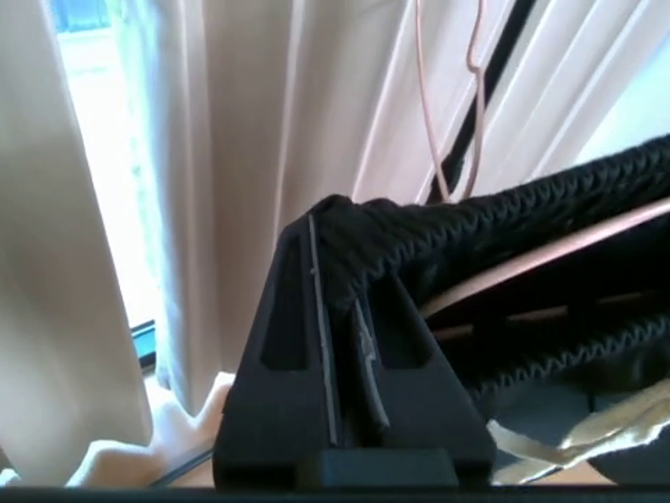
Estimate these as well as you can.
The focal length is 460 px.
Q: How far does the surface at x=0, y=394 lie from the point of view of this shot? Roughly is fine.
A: approximately 73 cm
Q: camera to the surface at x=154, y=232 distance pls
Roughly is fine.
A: approximately 69 cm
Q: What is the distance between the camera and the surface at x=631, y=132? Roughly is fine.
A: approximately 142 cm
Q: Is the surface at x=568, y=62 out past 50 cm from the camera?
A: yes
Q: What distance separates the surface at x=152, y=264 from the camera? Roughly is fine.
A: approximately 75 cm
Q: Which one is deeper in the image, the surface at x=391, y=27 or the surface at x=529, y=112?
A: the surface at x=529, y=112
